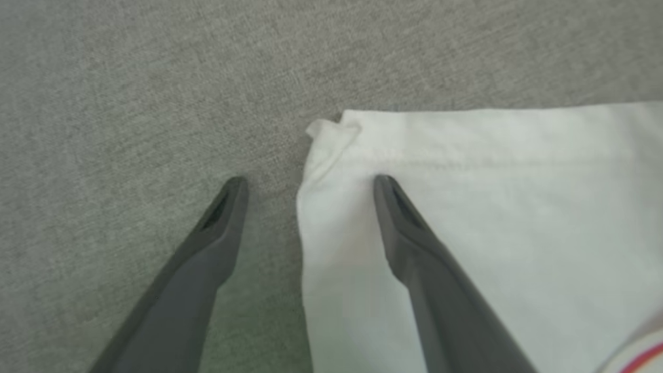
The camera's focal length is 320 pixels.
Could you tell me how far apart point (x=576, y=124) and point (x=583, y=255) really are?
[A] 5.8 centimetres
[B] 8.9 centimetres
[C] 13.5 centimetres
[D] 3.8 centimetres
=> D
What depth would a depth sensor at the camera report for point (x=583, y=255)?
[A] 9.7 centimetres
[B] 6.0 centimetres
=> A
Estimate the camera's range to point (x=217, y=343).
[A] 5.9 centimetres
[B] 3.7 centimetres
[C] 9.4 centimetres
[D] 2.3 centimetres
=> C
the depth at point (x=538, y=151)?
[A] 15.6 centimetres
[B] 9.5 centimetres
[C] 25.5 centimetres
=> B
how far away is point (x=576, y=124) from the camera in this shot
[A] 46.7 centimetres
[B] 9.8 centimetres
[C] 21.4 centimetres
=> B
